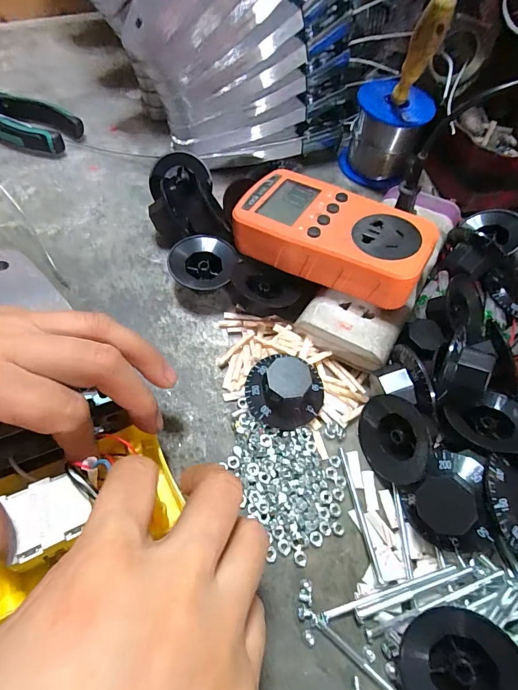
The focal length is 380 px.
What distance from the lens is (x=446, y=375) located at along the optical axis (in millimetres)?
214

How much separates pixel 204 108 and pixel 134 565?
32.1 cm

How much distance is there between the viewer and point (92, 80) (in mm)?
407

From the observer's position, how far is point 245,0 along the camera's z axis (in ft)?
0.849

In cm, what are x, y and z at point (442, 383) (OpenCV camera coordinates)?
(10.4, 2.2, 21.5)

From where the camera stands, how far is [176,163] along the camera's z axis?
0.301 meters

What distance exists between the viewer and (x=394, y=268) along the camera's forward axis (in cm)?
22.4

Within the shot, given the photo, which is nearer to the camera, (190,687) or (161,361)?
(190,687)

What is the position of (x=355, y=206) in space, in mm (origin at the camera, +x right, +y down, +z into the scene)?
(65, -92, 254)

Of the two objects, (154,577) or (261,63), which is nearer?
(154,577)

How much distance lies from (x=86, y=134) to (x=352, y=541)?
1.332ft

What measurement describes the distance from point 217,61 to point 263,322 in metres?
0.198

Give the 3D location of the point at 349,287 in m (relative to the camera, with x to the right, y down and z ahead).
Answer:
(0.059, -0.037, 0.247)

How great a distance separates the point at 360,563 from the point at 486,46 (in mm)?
423

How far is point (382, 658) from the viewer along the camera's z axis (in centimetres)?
18.3

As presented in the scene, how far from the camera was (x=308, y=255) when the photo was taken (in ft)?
0.791

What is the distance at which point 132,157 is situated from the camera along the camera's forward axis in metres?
0.347

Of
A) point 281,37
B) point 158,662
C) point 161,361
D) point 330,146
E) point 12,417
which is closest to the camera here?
point 158,662

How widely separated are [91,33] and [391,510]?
0.579m

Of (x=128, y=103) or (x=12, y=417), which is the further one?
(x=128, y=103)

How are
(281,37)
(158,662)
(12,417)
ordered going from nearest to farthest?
(158,662) < (12,417) < (281,37)

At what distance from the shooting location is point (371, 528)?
0.210 m

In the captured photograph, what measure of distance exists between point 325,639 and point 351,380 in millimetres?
140
